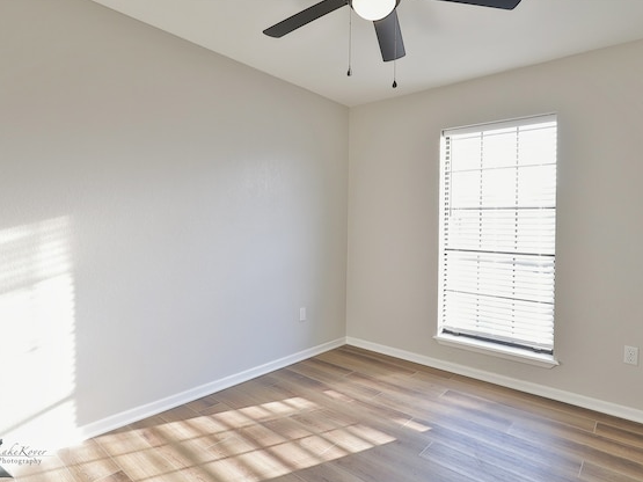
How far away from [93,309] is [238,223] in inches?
45.7

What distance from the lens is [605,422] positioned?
2427mm

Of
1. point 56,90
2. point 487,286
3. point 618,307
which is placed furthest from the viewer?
point 487,286

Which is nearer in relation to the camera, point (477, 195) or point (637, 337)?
point (637, 337)

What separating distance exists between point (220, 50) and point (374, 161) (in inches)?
69.1

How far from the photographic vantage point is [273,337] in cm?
331

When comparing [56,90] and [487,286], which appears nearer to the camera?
[56,90]

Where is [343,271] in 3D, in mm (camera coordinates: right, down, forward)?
(239, 332, 4012)

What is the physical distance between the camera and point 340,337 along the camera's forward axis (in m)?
4.01

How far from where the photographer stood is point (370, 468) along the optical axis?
1.98 meters

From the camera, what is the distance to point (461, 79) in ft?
10.3

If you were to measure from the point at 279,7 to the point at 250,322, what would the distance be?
228cm

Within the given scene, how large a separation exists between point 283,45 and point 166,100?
90 cm

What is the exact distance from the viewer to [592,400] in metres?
2.61

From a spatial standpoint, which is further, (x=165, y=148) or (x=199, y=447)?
(x=165, y=148)

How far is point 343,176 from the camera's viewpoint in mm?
3958

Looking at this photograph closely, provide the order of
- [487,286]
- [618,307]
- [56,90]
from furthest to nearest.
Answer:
[487,286] > [618,307] > [56,90]

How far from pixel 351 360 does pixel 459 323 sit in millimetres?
1055

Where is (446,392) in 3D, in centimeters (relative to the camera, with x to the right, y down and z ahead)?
(97, 118, 287)

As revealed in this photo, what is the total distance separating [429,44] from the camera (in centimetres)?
256

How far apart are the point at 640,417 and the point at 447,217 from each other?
1.93 metres

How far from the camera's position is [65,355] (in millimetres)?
2147

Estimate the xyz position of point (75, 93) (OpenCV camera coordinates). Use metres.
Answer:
(-1.40, -0.84, 2.15)
